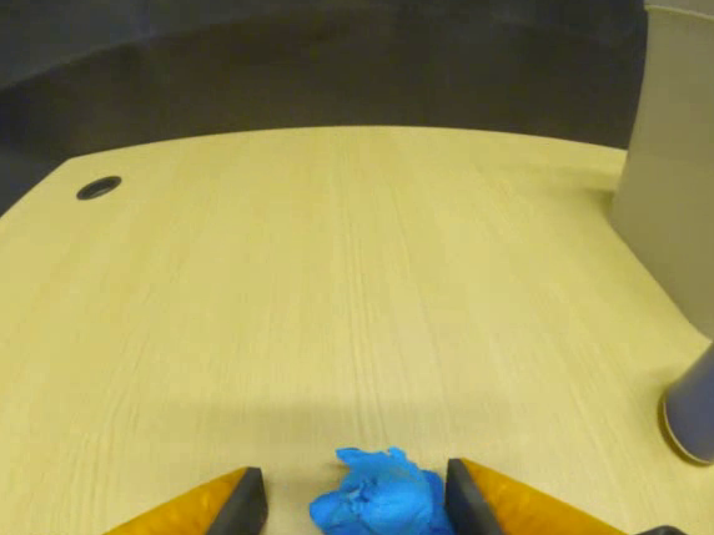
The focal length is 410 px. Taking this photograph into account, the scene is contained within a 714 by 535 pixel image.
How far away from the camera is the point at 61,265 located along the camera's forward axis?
0.26m

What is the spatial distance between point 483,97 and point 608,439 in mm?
486

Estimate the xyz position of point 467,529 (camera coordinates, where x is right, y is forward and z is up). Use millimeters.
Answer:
(35, 95, -91)

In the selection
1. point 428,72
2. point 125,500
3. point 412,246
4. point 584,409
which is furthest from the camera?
point 428,72

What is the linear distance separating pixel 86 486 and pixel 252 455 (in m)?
0.08

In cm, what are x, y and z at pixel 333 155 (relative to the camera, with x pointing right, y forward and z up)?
(-2.5, 42.5, 14.1)

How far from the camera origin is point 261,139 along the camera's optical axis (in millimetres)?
476

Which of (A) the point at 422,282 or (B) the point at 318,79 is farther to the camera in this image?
(B) the point at 318,79

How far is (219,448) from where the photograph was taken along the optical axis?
0.487 ft

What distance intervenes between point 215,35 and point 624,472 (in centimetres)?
59.2

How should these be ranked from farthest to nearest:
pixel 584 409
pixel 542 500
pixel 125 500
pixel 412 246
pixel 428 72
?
pixel 428 72, pixel 412 246, pixel 584 409, pixel 125 500, pixel 542 500

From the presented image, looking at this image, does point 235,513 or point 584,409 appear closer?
point 235,513

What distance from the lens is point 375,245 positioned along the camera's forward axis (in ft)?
0.92

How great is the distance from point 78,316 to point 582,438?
30.1cm

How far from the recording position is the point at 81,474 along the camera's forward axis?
0.13 meters

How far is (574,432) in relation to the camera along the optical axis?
156 mm

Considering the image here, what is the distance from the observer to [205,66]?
0.42m

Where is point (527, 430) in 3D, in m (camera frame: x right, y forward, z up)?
(0.080, 0.158, -0.084)

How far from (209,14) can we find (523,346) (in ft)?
1.69

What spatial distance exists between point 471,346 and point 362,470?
0.10m

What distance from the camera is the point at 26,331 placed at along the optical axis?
19.7 centimetres

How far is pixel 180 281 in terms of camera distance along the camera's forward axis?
0.24 metres
